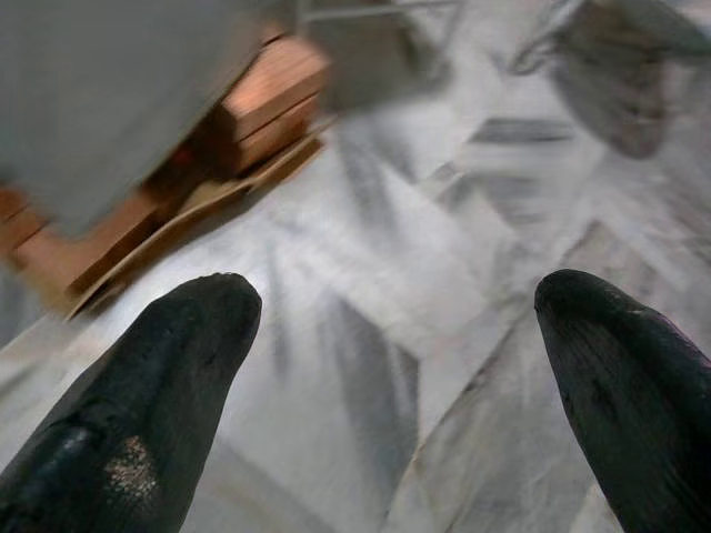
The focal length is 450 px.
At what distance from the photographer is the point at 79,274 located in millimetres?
647

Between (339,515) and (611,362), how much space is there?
740mm

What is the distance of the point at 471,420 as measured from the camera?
2.743 ft

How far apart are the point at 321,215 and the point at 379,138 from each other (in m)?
0.251

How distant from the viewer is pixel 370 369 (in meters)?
0.810

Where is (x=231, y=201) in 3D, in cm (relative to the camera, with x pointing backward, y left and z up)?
(-83.3, 23.0, 11.3)

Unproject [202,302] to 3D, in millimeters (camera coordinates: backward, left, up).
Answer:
(-76, 26, -7)

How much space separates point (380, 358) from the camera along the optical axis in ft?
2.702

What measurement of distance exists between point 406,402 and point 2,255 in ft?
2.179

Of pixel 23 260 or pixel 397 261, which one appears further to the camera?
pixel 397 261

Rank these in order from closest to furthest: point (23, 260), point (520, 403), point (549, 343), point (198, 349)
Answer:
point (198, 349), point (549, 343), point (23, 260), point (520, 403)

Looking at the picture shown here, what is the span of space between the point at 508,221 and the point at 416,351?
0.398 meters

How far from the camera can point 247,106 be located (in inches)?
27.52

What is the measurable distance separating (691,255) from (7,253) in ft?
4.913

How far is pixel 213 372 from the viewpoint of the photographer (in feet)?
0.260

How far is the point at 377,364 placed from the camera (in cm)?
81.7

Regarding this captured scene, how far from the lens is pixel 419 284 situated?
90.0cm

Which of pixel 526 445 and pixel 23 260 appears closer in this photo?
pixel 23 260

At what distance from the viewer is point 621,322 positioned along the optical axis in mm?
72

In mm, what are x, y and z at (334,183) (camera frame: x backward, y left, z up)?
(-926, 43, 162)

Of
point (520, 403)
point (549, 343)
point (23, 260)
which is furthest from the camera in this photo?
point (520, 403)

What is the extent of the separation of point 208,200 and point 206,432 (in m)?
0.727
